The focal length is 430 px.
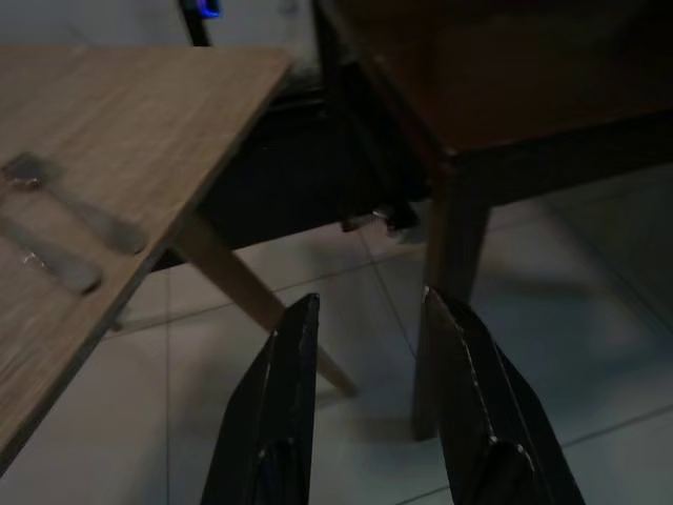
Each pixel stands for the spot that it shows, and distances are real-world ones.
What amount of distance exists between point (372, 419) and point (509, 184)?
638 millimetres

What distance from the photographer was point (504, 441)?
2.61 inches

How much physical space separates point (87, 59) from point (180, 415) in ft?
2.229

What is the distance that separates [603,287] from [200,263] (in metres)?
0.878

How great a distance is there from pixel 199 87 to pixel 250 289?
21.6 centimetres

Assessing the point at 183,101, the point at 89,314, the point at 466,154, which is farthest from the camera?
the point at 183,101

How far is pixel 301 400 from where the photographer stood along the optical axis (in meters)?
0.076

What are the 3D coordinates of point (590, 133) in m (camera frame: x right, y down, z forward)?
(0.163, -0.075, 0.281)

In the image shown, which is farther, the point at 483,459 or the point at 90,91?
the point at 90,91

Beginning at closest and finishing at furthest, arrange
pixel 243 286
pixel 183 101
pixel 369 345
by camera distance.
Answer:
1. pixel 183 101
2. pixel 243 286
3. pixel 369 345

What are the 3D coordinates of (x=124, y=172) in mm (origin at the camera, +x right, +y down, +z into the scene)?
(-151, -54, 301)

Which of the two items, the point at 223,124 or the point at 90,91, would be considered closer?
the point at 223,124

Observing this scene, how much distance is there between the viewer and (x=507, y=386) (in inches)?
2.97

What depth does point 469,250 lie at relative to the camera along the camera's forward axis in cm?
37.0

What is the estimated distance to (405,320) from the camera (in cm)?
95.2

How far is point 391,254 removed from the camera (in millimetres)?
1094

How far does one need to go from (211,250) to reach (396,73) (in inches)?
9.02

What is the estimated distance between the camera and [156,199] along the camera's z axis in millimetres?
273

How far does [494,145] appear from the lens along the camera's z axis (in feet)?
0.918

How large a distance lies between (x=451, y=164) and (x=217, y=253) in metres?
0.237

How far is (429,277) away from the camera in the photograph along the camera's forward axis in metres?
0.420

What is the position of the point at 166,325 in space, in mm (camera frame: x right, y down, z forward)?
(-410, 181, 1014)
